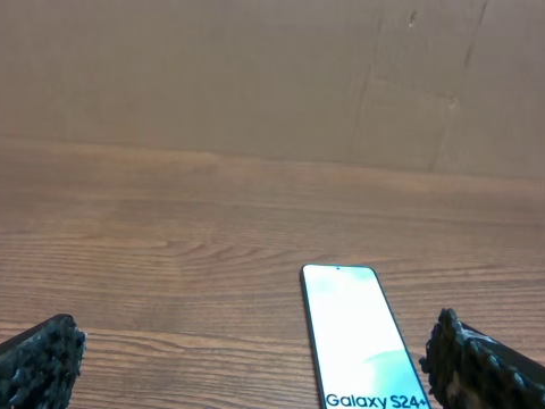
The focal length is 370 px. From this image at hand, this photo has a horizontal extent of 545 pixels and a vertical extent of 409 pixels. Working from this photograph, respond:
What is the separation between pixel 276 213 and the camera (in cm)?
47.5

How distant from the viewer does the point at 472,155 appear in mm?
635

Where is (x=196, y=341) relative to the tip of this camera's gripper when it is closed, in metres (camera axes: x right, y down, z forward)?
(-0.056, 0.075, 0.197)

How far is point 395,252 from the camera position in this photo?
16.70 inches

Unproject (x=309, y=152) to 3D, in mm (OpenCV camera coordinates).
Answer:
(62, -87, 628)

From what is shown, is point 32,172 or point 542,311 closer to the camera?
point 542,311

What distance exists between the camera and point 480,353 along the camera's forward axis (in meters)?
0.079

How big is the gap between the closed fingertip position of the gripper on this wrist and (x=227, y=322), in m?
0.230

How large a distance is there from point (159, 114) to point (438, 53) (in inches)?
17.33

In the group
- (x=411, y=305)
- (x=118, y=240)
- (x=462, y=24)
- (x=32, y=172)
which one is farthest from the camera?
(x=462, y=24)

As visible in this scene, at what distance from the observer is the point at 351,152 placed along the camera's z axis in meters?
0.629

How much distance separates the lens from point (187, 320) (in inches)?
12.17

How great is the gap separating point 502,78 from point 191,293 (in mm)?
565

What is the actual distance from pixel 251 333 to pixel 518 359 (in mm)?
253

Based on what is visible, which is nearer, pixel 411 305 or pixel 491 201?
pixel 411 305

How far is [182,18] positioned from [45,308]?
0.424 metres

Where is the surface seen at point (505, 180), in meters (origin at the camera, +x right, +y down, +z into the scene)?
(0.403, -0.042, 0.646)

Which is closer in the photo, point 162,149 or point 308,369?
point 308,369

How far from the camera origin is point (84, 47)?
541 millimetres

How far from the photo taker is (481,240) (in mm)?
468

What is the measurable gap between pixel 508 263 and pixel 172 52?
528 millimetres

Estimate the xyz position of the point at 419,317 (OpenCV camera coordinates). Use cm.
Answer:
(13.4, 10.3, 34.1)

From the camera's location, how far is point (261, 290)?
35.0 cm

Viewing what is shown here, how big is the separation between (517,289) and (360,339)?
0.674 feet

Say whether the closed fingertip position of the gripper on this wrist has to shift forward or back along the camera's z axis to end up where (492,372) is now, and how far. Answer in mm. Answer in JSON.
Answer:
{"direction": "back", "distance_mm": 20}

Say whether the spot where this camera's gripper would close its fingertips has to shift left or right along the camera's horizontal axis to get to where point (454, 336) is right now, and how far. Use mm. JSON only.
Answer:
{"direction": "right", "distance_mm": 47}

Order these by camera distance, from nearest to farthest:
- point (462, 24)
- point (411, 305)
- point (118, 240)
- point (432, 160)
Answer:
point (411, 305) → point (118, 240) → point (462, 24) → point (432, 160)
